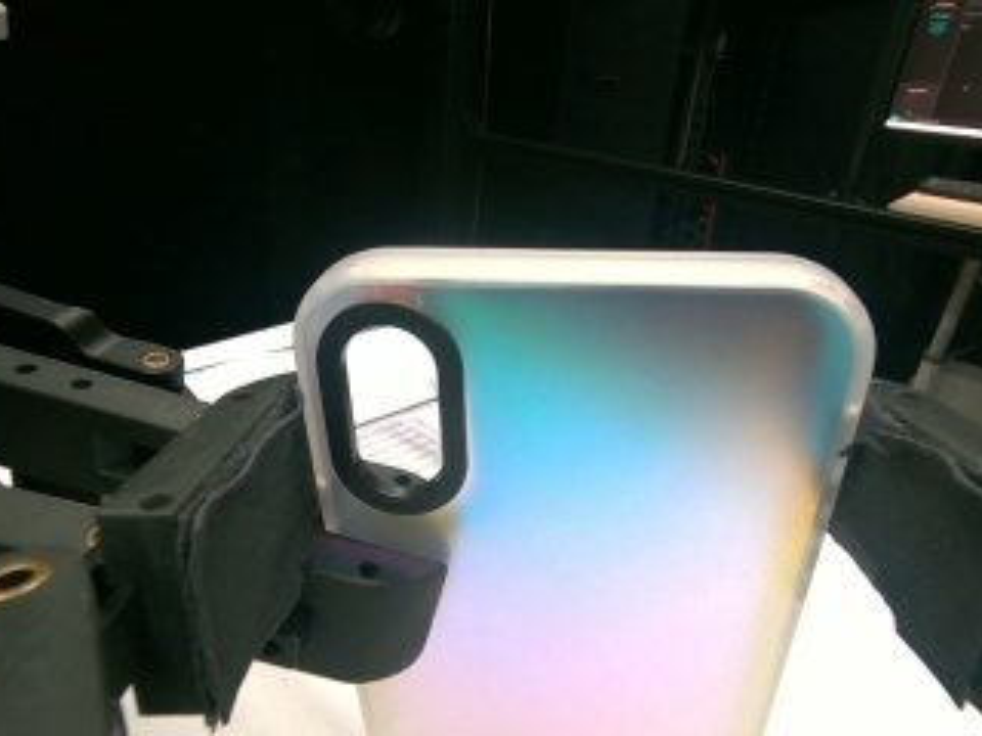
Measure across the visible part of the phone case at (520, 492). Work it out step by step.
True size ≈ 6.8 cm
Endpoints: (320, 492), (833, 492)
Size in the image = 833 - 320 = 513 px
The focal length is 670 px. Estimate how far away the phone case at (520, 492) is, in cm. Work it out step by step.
Depth = focal length × true size / size in the image = 670 × 6.8 / 513 = 8.9 cm
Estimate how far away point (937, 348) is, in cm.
144.4
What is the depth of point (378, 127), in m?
1.23
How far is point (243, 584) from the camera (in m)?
0.07
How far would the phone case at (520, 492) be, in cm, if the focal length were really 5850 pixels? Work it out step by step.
Depth = focal length × true size / size in the image = 5850 × 6.8 / 513 = 77.5 cm
